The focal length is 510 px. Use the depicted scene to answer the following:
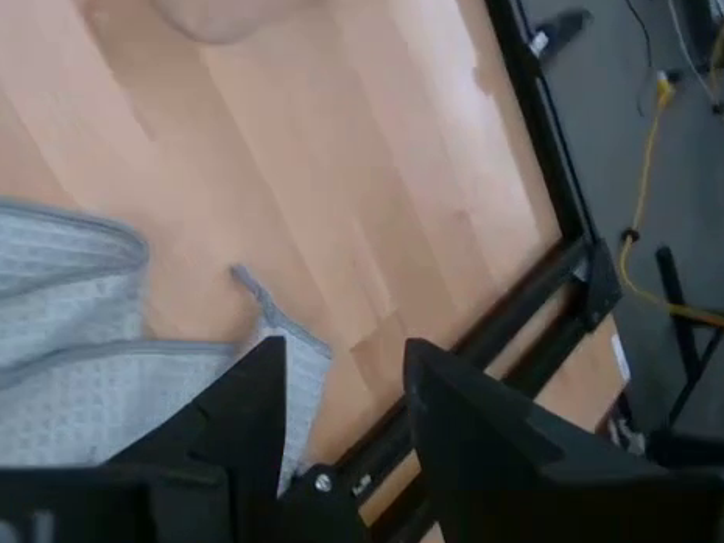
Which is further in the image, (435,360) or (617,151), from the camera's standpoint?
(617,151)

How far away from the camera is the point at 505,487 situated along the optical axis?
6.7cm

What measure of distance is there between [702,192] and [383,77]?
310.0cm

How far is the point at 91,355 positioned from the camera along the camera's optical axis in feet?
0.683

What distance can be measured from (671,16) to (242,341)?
3.109 m

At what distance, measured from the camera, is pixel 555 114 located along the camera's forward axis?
0.429 metres

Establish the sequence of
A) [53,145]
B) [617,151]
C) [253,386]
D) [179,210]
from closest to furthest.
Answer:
[253,386] → [53,145] → [179,210] → [617,151]

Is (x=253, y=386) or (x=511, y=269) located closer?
(x=253, y=386)

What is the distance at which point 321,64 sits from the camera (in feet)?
0.994

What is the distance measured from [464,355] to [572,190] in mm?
184

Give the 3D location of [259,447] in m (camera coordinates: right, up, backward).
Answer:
(-0.015, -0.025, -0.070)

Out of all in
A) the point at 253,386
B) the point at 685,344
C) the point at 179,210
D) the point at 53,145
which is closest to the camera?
the point at 253,386

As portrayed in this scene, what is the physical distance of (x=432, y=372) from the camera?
9.0 cm

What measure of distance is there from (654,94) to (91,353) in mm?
2878

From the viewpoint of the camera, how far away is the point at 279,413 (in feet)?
0.283

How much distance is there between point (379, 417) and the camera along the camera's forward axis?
33.2cm

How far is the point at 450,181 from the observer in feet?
1.229

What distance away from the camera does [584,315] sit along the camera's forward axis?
17.64 inches

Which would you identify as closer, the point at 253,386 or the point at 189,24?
the point at 253,386

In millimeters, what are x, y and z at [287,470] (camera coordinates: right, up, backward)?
(-42, -110, -276)

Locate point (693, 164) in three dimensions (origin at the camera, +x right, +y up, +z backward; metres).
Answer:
(1.705, 0.556, -2.785)

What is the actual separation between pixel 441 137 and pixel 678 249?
9.052 ft

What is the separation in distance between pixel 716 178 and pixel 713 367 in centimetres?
104.6
